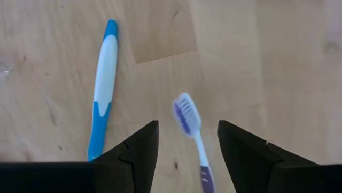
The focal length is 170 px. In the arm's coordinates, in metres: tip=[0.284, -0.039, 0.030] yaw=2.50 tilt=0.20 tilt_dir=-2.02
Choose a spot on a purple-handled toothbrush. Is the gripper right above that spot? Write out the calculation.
Purple-handled toothbrush: pixel (191, 131)
Where the gripper would land: (186, 113)
Gap right in the image ~ 0.005 m
Gap up in the image ~ -0.016 m
Image right, in the arm's axes = (cos(yaw), sin(yaw)) = (cos(2.50), sin(2.50)) = (-0.801, 0.598)
Image up, in the arm's axes = (-sin(yaw), cos(yaw)) = (-0.598, -0.801)
Move = gap right * image right + gap up * image up = 0.005 * (-0.801, 0.598) + (-0.016) * (-0.598, -0.801) = (0.006, 0.016) m
New position = tip + move = (0.284, -0.039) + (0.006, 0.016) = (0.290, -0.023) m
Distance to move = sqrt(0.006**2 + 0.016**2) = 0.017 m
Lined up (within 0.02 m)? 0.017 < 0.02, so yes
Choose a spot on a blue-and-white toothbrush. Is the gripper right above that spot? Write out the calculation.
Blue-and-white toothbrush: pixel (102, 85)
Where the gripper would land: (186, 113)
Gap right in the image ~ -0.064 m
Gap up in the image ~ 0.024 m
Image right, in the arm's axes = (cos(yaw), sin(yaw)) = (cos(2.50), sin(2.50)) = (-0.801, 0.598)
Image up, in the arm's axes = (-sin(yaw), cos(yaw)) = (-0.598, -0.801)
Move = gap right * image right + gap up * image up = -0.064 * (-0.801, 0.598) + 0.024 * (-0.598, -0.801) = (0.037, -0.057) m
New position = tip + move = (0.284, -0.039) + (0.037, -0.057) = (0.321, -0.096) m
Distance to move = sqrt(0.037**2 + (-0.057)**2) = 0.068 m
Lined up (within 0.02 m)? 0.068 >= 0.02, so no
